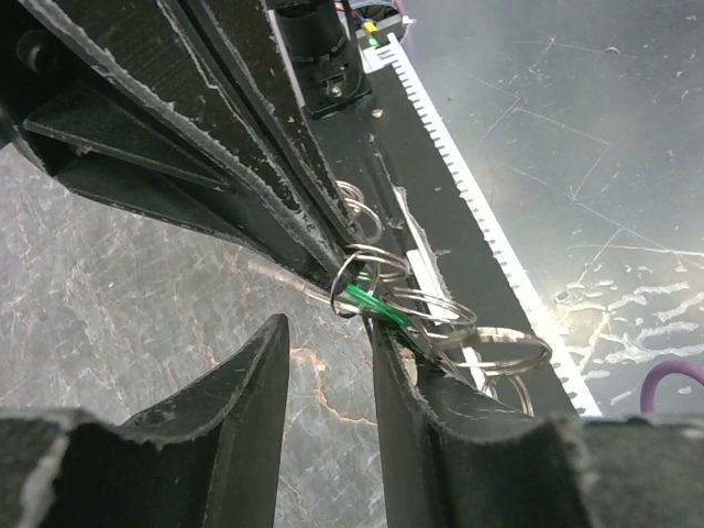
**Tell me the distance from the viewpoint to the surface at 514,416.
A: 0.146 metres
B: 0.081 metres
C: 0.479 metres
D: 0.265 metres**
B

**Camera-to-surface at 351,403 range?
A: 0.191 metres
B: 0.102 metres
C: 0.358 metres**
C

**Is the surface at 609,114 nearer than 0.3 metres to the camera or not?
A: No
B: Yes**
A

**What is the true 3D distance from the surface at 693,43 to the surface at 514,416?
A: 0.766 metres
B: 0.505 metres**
B

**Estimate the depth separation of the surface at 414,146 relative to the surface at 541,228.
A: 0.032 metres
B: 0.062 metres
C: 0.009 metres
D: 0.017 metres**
B

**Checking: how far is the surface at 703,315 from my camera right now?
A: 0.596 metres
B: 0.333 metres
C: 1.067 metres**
B

